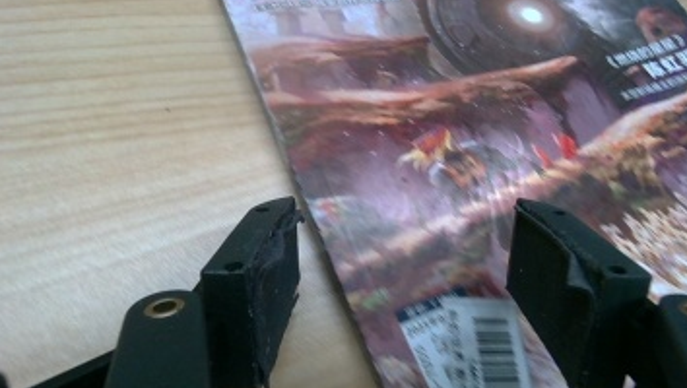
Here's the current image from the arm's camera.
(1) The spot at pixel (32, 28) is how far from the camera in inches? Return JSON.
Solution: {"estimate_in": 5.5}
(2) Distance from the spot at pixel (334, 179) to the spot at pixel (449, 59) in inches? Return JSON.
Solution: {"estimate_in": 2.8}
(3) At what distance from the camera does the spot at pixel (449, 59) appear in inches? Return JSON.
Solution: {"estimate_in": 6.1}
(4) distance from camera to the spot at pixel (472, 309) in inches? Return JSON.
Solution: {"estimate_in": 4.1}
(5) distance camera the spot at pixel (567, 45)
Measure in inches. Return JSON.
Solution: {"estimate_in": 6.6}
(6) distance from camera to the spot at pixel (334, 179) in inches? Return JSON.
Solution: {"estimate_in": 4.8}
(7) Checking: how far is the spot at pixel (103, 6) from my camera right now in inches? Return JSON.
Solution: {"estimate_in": 6.0}
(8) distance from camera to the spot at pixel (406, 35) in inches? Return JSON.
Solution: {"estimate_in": 6.3}
